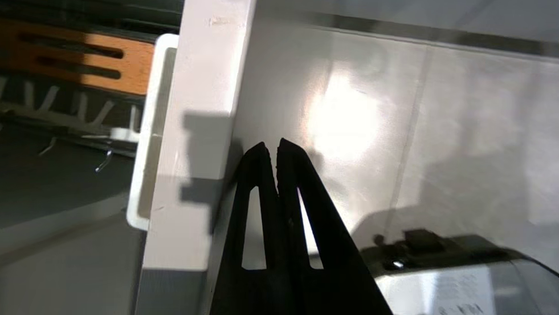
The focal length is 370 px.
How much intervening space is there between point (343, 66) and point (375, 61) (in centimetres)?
6.8

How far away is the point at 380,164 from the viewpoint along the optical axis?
83.0cm

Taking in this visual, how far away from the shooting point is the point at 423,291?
24.30 inches

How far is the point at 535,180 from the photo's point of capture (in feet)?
2.571

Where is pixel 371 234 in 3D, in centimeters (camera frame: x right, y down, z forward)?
(20.3, 17.2, 83.7)

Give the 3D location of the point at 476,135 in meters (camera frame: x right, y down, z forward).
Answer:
(0.406, -0.044, 0.802)

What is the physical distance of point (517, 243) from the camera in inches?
31.03

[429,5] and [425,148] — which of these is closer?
[429,5]

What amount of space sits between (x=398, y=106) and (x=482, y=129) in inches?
6.89

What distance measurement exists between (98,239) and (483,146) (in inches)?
29.77

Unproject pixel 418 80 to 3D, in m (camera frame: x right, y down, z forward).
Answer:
(0.292, -0.162, 0.816)

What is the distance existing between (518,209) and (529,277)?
23.9cm

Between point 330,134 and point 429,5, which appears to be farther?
point 330,134

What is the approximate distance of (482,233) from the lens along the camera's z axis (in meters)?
0.800

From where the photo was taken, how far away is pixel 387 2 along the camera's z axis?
575 mm

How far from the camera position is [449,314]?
24.06 inches

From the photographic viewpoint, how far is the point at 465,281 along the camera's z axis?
604 mm

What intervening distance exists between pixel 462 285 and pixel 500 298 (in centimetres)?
5.7

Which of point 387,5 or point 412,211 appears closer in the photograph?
point 387,5

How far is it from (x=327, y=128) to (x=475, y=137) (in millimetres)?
304

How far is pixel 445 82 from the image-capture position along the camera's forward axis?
808 mm
